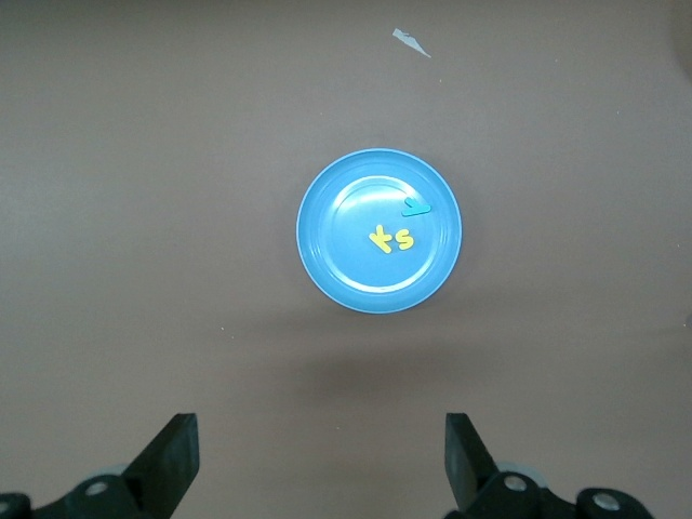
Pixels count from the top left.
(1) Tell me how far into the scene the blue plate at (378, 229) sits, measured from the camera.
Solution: Roughly 20.4 inches.
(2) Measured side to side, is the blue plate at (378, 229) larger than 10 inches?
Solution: Nope.
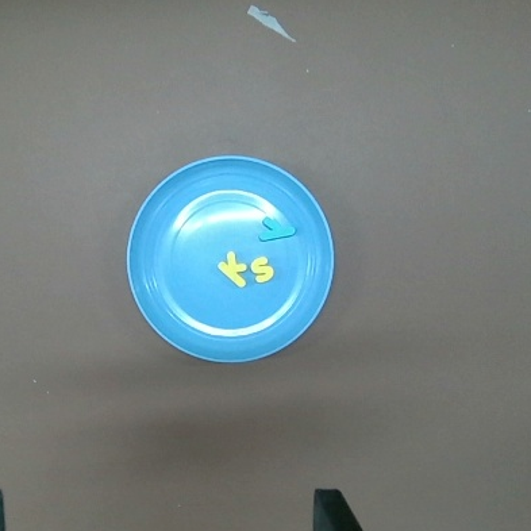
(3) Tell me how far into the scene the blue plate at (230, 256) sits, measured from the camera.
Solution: Roughly 20.4 inches.
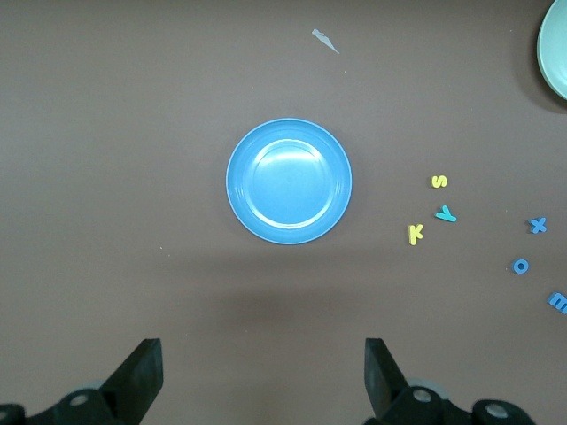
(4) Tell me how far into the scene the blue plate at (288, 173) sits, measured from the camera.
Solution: Roughly 21.9 inches.
